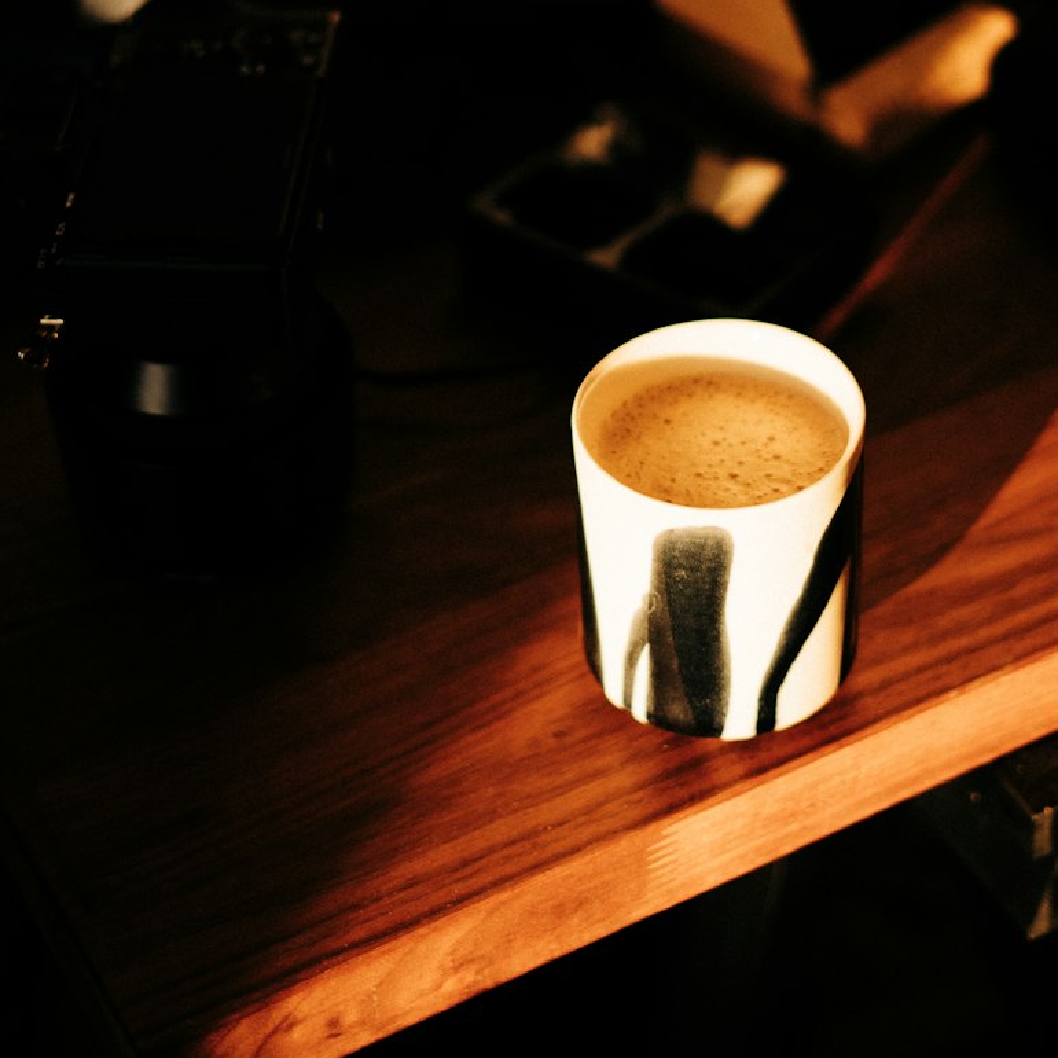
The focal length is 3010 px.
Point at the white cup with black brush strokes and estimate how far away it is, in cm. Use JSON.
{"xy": [720, 525], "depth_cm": 75.8}
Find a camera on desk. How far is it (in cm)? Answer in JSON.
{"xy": [199, 291], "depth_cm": 79.3}
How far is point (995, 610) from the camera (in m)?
0.842
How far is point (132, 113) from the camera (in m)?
0.833
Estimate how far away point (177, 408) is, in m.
0.818
